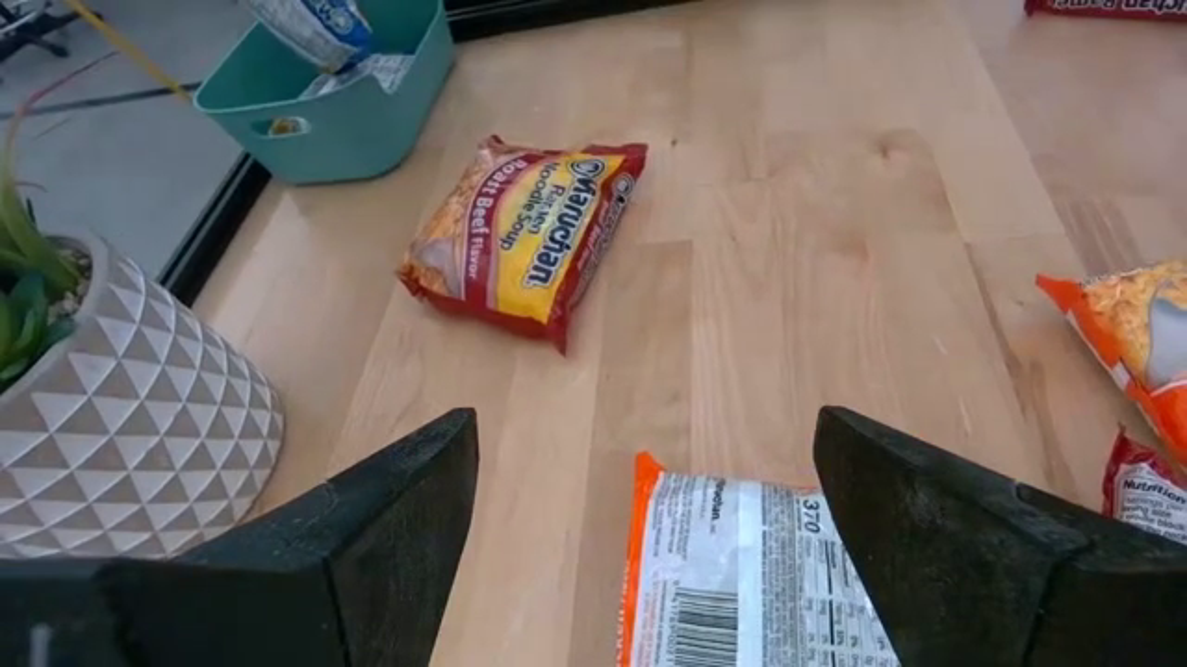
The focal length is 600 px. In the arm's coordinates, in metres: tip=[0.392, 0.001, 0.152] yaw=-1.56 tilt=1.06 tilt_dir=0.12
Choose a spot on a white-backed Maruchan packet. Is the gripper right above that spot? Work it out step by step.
White-backed Maruchan packet: at (752, 575)
Spot straight below the gripper: (703, 625)
Gap right in the picture ≈ 0.018 m
Gap up in the picture ≈ 0.015 m
Picture right, in the arm's axes = (cos(yaw), sin(yaw)) = (cos(-1.56), sin(-1.56)) = (0.011, -1.000)
Picture up, in the arm's axes = (-sin(yaw), cos(yaw)) = (1.000, 0.011)
Move = gap right · picture right + gap up · picture up = 0.018 · (0.011, -1.000) + 0.015 · (1.000, 0.011) = (0.015, -0.018) m
New position = tip + move = (0.392, 0.001) + (0.015, -0.018) = (0.407, -0.017) m
Distance to move = √(0.015² + (-0.018)²) = 0.023 m
Lined up (within 0.02 m)? 0.023 ≥ 0.02, so no
